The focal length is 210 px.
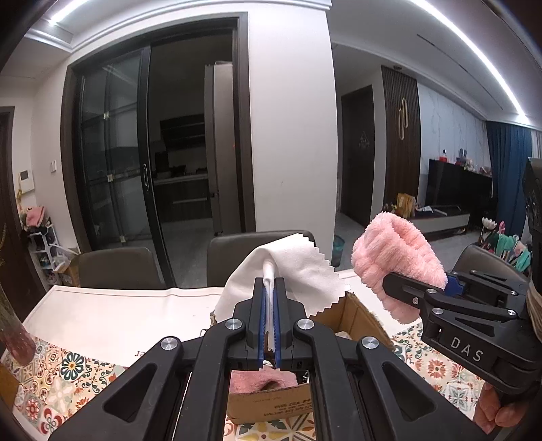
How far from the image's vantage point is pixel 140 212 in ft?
4.514

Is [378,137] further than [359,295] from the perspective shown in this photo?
Yes

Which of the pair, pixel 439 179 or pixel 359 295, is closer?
pixel 359 295

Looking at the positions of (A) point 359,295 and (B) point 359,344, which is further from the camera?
(A) point 359,295

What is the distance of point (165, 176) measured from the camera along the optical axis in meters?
3.165

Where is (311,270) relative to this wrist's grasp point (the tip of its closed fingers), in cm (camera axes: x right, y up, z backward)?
(2.5, 1.2, 1.2)

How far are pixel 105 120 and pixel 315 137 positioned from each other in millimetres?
1580

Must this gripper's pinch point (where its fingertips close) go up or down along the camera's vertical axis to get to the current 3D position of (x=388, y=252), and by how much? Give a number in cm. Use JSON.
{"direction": "up", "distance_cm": 1.9}

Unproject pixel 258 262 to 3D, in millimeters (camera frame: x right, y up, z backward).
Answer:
(-6, -19, -123)

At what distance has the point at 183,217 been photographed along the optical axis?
3.219 meters

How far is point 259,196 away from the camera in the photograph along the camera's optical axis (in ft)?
4.466

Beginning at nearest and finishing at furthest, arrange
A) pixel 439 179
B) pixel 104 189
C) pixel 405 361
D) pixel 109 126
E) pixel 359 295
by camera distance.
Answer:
1. pixel 405 361
2. pixel 359 295
3. pixel 109 126
4. pixel 104 189
5. pixel 439 179

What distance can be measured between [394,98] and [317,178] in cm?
185.6

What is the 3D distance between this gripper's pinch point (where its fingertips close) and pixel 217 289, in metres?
0.501

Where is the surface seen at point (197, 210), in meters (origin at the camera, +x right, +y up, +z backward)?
(-1.153, 0.322, -3.228)

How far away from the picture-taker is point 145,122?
3.672 ft

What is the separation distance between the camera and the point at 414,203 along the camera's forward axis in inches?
84.85

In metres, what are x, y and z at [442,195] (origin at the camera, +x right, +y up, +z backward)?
(2.586, 0.529, -2.272)

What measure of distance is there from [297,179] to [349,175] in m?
2.269

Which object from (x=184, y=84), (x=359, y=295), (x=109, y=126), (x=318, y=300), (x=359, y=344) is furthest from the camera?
(x=184, y=84)

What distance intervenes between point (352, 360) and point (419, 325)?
51.0 centimetres

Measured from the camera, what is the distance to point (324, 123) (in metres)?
1.231

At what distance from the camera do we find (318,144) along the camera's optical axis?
4.194 ft

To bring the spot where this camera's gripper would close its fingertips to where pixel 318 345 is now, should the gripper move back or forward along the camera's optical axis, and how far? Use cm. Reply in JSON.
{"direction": "back", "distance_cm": 6.6}

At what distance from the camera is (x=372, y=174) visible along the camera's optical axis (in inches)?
101.24

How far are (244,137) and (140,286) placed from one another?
1024 mm

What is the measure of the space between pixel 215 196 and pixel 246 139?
559 mm
